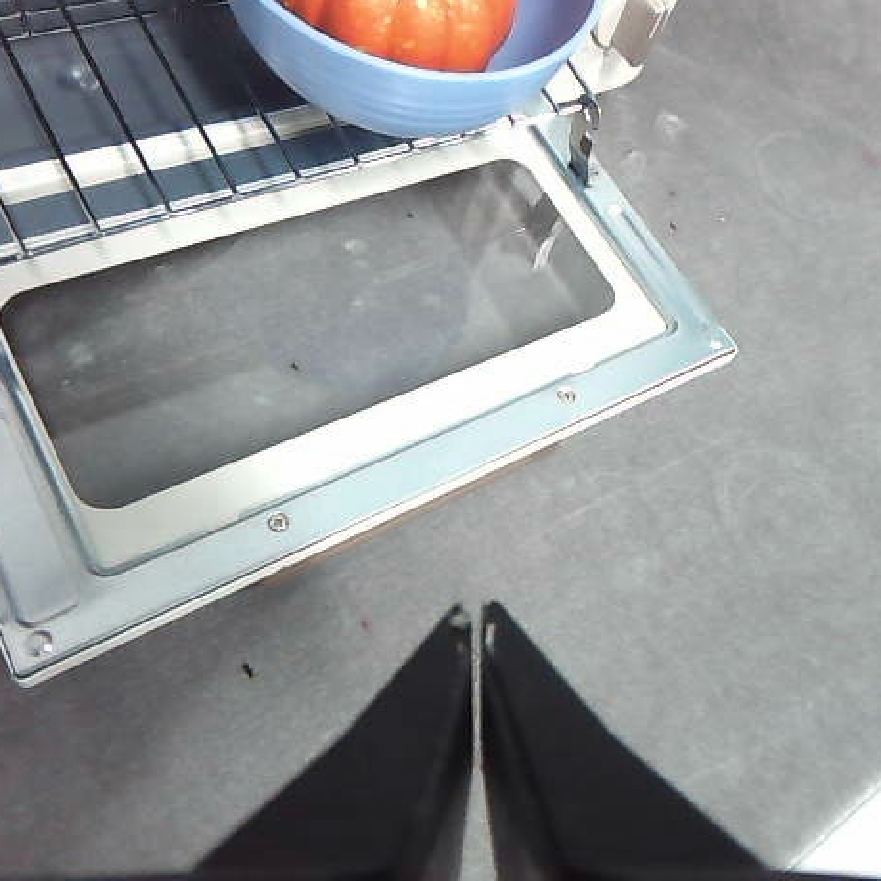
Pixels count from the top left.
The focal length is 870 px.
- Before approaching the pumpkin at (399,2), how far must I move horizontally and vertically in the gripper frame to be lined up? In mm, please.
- Left 27 millimeters; up 100 millimeters.
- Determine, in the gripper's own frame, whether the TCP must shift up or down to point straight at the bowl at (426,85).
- Up.
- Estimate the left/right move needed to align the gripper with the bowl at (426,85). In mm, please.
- Left 17 millimeters.
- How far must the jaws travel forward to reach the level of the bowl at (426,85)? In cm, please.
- 19 centimeters.
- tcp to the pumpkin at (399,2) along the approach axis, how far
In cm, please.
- 22 centimeters.
